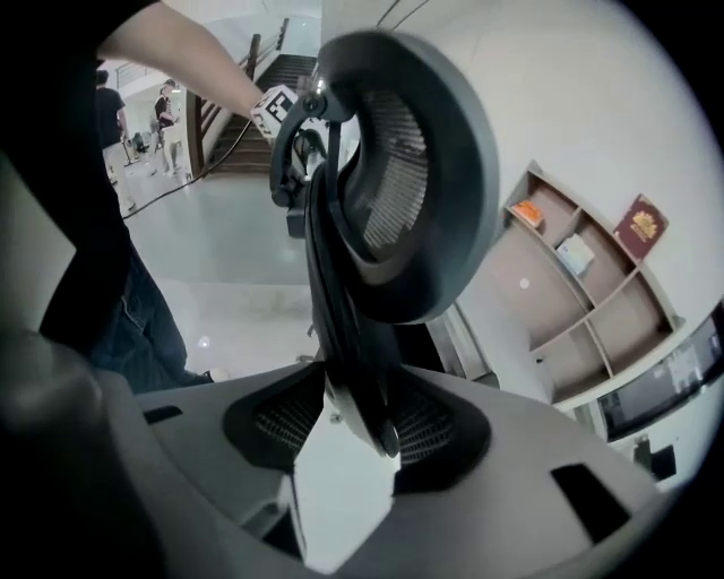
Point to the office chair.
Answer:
[395, 170]

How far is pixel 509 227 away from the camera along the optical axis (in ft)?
2.408

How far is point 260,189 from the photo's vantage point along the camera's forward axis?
1.774m

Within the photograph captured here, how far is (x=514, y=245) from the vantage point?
0.716 m

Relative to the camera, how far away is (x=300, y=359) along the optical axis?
0.943 m

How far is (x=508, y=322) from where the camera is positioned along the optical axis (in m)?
0.654

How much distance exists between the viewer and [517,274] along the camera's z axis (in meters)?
0.702

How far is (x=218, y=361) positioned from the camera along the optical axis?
32.12 inches

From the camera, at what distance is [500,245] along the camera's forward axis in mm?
797
